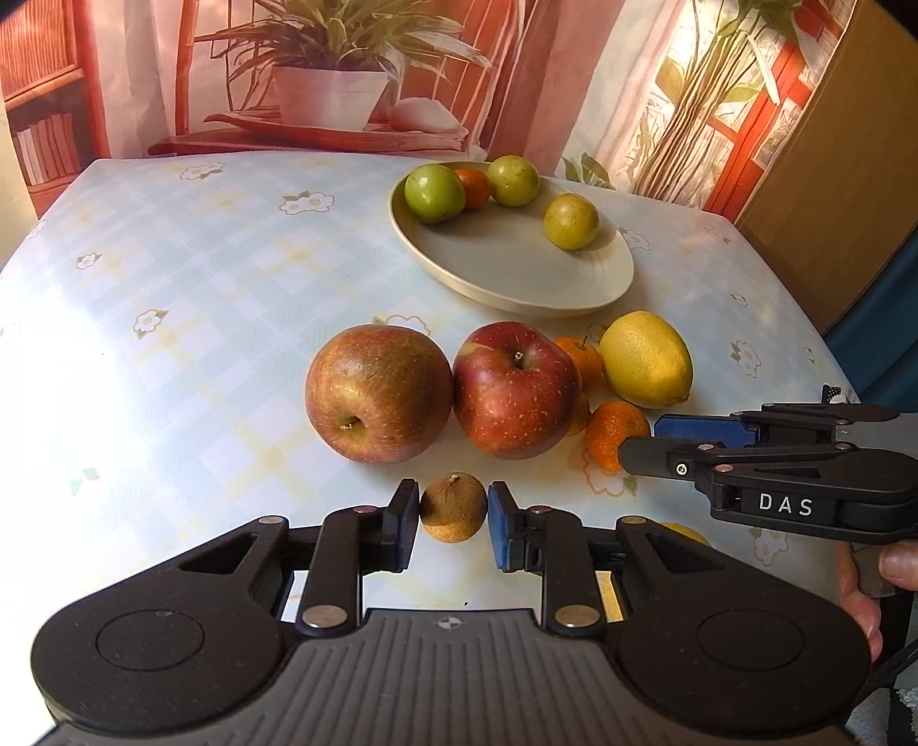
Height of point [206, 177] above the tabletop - 0 millimetres
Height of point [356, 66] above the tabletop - 69 millimetres
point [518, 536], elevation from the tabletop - 85 millimetres
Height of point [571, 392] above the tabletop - 50 millimetres
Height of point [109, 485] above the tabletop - 0 millimetres
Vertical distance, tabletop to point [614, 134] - 34 millimetres
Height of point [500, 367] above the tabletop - 53 millimetres
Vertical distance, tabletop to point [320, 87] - 38 millimetres
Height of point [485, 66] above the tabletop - 88 millimetres
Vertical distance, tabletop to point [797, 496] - 111 millimetres
